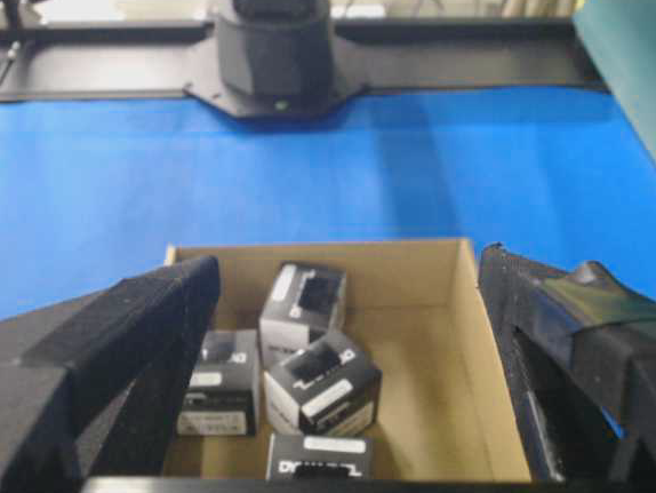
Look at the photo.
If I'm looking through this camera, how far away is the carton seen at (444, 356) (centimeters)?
Somewhere near 54.0 centimetres.

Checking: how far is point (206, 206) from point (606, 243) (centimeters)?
The distance is about 35.2 centimetres.

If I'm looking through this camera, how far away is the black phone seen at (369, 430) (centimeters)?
I can't see the black phone here.

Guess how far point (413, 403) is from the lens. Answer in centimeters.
It's 50.9 centimetres away.

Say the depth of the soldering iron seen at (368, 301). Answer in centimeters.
No soldering iron in view, so I can't say.

